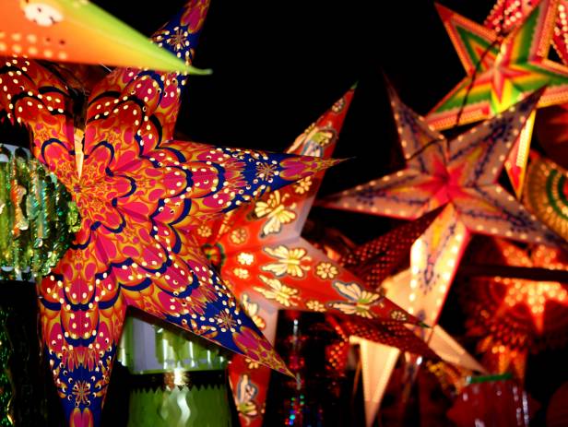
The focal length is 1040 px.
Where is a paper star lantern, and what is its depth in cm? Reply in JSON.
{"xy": [451, 190], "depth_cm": 236.8}
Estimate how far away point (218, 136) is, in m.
2.752
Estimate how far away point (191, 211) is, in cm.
174.0
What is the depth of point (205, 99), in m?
2.692
